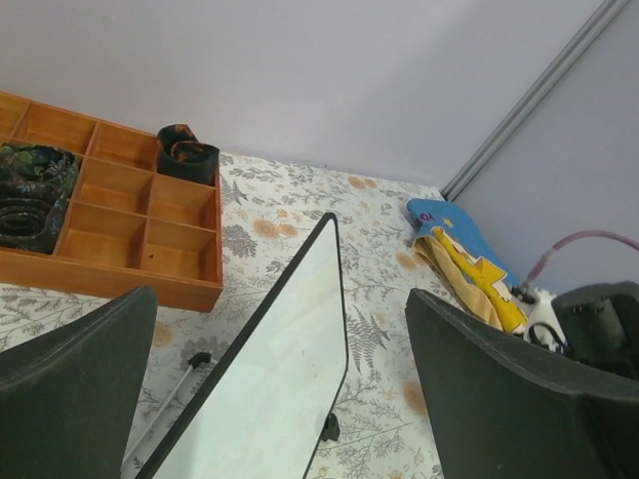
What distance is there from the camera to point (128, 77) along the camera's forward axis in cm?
59.9

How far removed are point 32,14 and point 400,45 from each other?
0.526 metres

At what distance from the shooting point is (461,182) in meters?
1.048

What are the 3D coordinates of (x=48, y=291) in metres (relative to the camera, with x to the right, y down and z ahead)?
(-0.278, 0.054, 0.432)

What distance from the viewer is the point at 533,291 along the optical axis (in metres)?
0.505

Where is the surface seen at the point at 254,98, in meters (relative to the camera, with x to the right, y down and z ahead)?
(-0.105, -0.225, 0.701)

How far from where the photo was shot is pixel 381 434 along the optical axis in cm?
50.7

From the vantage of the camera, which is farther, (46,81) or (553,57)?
(553,57)

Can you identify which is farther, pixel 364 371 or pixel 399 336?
pixel 399 336

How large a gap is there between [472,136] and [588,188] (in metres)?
0.244

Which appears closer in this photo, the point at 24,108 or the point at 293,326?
the point at 293,326

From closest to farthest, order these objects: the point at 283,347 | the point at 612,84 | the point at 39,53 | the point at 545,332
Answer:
the point at 283,347, the point at 545,332, the point at 39,53, the point at 612,84

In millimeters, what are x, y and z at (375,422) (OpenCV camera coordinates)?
(65, 213, 516)

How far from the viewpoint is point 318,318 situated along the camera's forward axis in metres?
0.396

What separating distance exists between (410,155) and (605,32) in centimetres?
40.0

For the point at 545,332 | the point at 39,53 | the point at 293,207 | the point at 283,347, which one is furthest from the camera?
the point at 293,207

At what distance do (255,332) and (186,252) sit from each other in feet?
0.984

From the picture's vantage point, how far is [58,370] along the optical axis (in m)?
0.082

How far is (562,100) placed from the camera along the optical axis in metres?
0.886

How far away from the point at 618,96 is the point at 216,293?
0.785 metres

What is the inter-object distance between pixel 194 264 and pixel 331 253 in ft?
0.699

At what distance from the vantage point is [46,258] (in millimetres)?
403

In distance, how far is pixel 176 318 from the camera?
48.3 centimetres
